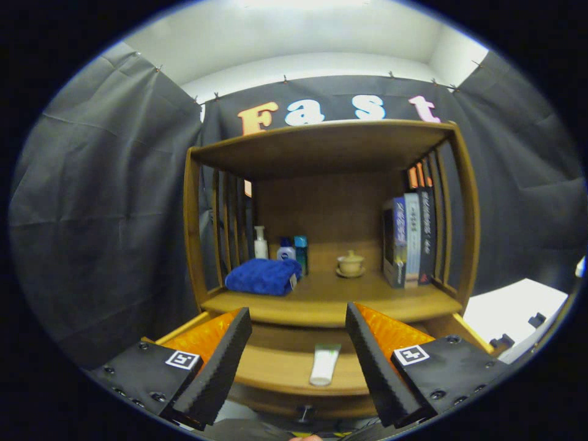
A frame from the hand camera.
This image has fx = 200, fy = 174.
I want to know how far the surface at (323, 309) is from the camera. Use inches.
14.6 in
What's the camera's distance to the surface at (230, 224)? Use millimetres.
566 mm
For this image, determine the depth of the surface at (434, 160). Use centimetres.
39.9 cm
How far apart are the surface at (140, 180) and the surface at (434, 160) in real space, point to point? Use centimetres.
105.8 cm
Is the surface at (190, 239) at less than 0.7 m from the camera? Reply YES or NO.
YES
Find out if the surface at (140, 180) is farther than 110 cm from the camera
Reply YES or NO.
NO
